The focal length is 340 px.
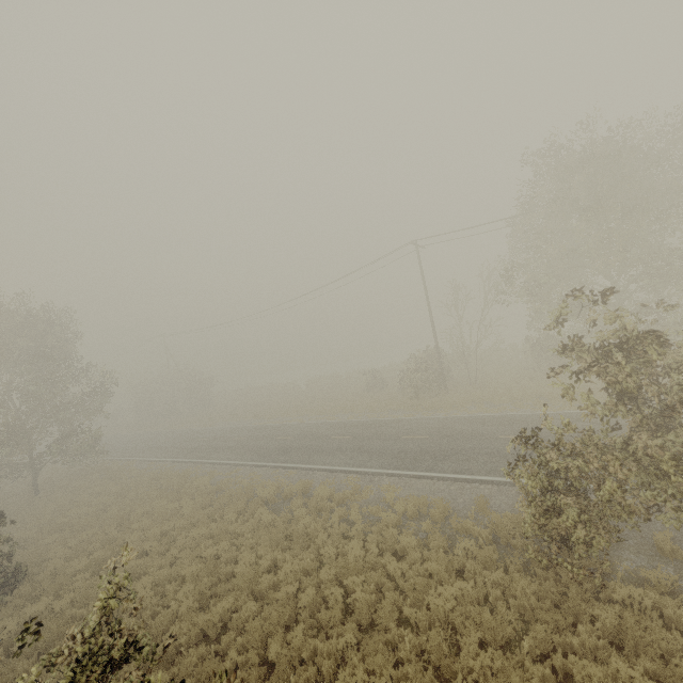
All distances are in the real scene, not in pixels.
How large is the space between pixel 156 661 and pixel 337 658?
13.3 feet

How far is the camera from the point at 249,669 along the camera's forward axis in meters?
7.24

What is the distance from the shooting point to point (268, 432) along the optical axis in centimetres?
2659

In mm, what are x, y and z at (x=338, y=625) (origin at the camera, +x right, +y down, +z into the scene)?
(-62, 6627, 7957)

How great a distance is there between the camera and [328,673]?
6.99 meters

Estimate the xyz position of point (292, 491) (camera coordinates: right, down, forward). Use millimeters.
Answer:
(-2202, 6799, 15484)

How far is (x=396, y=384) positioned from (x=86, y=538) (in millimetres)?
25405

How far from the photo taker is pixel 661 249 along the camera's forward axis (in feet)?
57.9

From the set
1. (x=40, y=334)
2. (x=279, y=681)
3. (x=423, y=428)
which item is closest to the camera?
(x=279, y=681)

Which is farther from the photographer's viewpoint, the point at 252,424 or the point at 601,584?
the point at 252,424

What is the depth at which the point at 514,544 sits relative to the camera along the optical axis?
29.7 feet

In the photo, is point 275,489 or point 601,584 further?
point 275,489

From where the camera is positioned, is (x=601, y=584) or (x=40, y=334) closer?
(x=601, y=584)

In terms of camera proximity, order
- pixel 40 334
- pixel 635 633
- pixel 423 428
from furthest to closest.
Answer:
pixel 40 334 → pixel 423 428 → pixel 635 633

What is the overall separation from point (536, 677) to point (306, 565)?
605 centimetres

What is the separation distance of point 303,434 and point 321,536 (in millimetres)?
12774

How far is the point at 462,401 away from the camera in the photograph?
2258 cm

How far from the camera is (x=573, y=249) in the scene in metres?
18.5

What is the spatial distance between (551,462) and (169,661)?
10046 mm

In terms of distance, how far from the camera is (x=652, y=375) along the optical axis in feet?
27.6
